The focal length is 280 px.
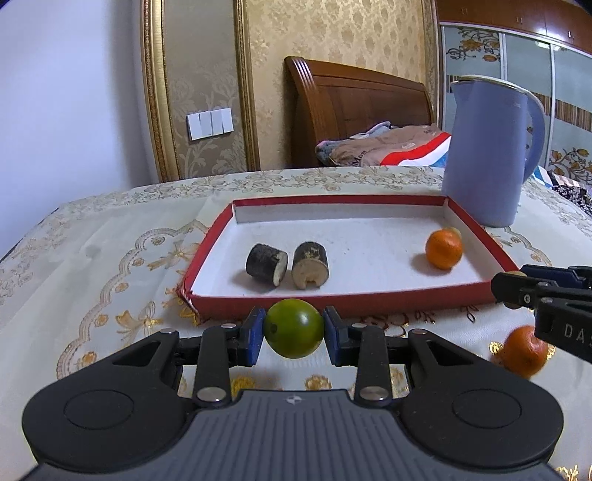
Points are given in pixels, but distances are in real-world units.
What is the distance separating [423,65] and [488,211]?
8.741 ft

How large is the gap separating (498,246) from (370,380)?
0.285 m

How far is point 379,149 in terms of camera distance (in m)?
1.081

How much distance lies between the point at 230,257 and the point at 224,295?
67 mm

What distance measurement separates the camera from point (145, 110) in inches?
27.78

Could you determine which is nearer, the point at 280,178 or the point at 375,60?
the point at 280,178

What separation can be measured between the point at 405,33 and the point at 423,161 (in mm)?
1585

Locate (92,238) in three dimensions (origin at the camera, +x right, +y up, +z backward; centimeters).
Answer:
(-34.7, 1.3, -38.8)

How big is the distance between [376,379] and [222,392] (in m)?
0.040

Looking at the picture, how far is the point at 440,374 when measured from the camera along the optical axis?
0.063 metres

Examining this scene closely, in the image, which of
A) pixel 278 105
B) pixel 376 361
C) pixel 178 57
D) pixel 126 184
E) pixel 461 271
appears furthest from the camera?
pixel 278 105

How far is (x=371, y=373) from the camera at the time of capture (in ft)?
0.229

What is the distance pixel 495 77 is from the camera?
2222 mm

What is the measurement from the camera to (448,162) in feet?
1.345

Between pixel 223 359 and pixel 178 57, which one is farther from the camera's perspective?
pixel 178 57

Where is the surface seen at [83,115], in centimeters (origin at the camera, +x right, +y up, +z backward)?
(-65.9, 41.0, -60.9)

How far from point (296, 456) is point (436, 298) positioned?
0.215 meters

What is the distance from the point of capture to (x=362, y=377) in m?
0.068

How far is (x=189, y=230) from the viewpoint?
38.4 centimetres

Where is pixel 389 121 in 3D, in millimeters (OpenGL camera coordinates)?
(605, 781, -1547)

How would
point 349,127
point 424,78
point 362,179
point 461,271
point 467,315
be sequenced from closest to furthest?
point 467,315 → point 461,271 → point 362,179 → point 349,127 → point 424,78

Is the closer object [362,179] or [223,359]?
[223,359]

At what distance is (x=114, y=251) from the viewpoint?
1.138 feet
